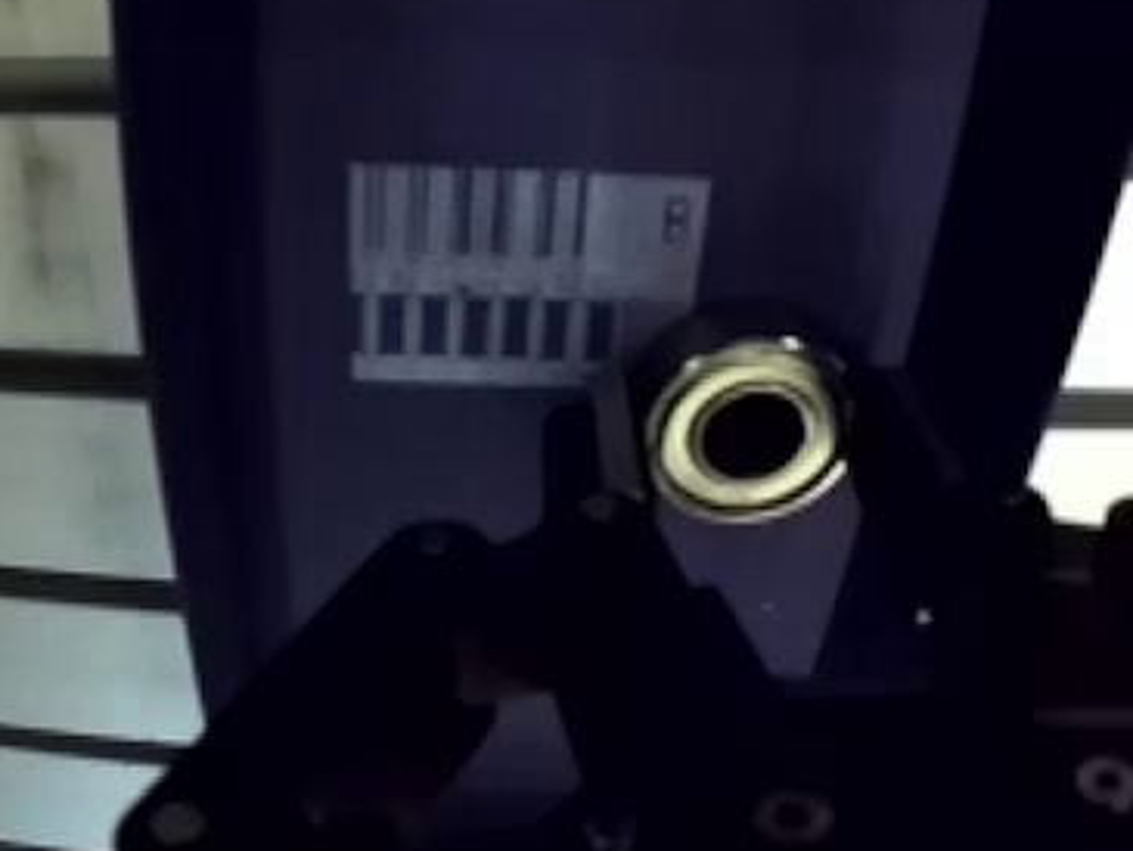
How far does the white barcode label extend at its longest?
50mm.
